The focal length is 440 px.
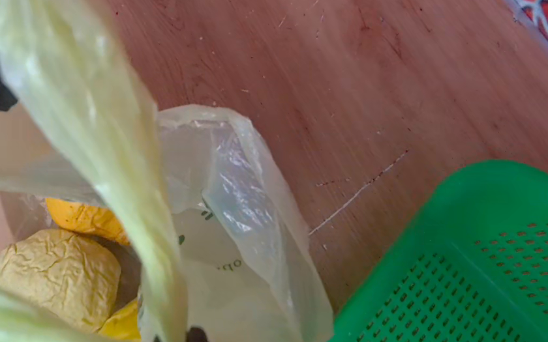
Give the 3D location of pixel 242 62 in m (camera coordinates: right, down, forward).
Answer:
(-0.032, -0.096, 0.408)

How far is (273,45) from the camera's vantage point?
1.378 ft

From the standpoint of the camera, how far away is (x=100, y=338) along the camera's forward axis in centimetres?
7.6

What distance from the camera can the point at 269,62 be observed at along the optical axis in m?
0.415

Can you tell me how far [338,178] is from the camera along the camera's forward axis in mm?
407

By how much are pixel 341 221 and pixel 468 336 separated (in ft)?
0.402

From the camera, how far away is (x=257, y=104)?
40.2cm

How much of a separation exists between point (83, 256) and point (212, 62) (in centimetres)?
19.9

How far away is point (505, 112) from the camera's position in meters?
0.471

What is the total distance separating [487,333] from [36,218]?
0.368 m

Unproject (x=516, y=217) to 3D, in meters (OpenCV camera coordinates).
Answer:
(0.167, 0.027, 0.366)

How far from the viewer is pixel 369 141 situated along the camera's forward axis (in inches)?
16.68

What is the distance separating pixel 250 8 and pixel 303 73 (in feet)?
0.262

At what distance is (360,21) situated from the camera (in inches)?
17.78

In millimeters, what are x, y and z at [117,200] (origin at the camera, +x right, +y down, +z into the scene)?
(-30, 5, 81)

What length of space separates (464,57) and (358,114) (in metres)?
0.132

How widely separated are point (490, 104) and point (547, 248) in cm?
14.7

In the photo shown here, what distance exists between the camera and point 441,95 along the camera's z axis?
455mm
